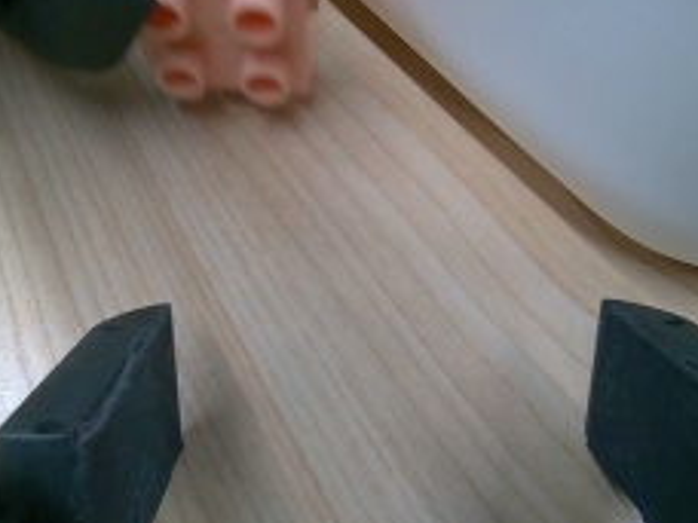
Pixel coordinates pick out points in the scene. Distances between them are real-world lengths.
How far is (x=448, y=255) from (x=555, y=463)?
41 mm

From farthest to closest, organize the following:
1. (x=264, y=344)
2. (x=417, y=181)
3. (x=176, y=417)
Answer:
(x=417, y=181), (x=264, y=344), (x=176, y=417)

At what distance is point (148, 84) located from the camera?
0.148 metres

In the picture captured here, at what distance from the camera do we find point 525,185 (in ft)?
0.441

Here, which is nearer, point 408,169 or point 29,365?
point 29,365

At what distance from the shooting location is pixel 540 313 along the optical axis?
0.118 metres

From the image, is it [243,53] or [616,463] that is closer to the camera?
[616,463]

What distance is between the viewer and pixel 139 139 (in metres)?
0.139

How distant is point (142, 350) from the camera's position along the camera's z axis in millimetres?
71

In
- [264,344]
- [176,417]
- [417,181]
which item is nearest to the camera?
[176,417]

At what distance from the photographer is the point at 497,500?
0.100 m

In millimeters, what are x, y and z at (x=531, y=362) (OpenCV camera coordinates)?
(31, 17, 113)

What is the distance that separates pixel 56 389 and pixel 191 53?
0.087m

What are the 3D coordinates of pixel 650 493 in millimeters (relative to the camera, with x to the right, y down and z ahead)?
(36, 28, 79)

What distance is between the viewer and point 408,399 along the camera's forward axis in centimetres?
10.8

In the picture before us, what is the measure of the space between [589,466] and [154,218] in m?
0.088

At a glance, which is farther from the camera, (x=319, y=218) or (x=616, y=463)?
(x=319, y=218)

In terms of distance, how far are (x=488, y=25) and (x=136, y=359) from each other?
8.3 centimetres

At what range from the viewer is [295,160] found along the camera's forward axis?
0.448 feet

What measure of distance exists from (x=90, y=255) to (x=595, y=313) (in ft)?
0.302

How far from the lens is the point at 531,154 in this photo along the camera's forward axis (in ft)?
0.414

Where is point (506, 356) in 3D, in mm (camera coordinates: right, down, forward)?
(27, 16, 113)

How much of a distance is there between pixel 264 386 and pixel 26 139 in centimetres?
7.7
